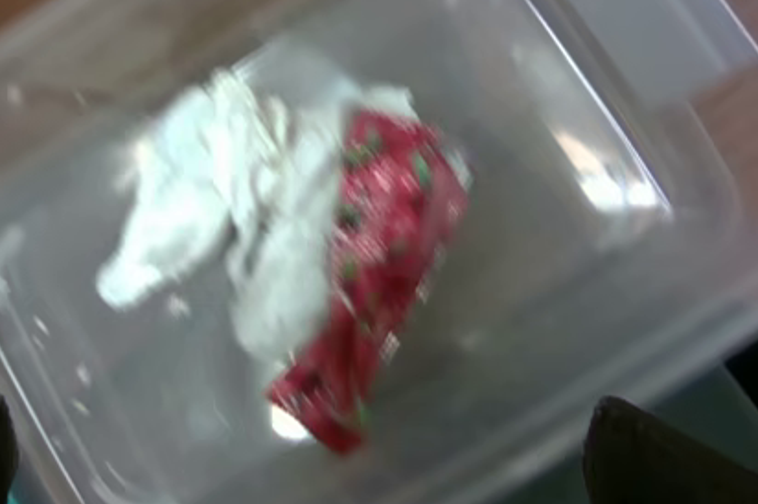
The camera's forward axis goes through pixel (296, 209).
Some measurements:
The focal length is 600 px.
Prompt: In centimetres, what are the coordinates of the red-and-silver wrapper in a camera-aligned frame (x right, y down, z forward) whose origin is the gripper's fingertip point?
Response: (3.1, -1.4, 12.9)

Prompt: In centimetres, how far is the crumpled white tissue from the fingertips along x, y and z, given camera axes x right, y down, z forward? Positive values mean it lies in that axis's positive direction from the fingertips.
Response: (-3.7, -4.5, 14.5)

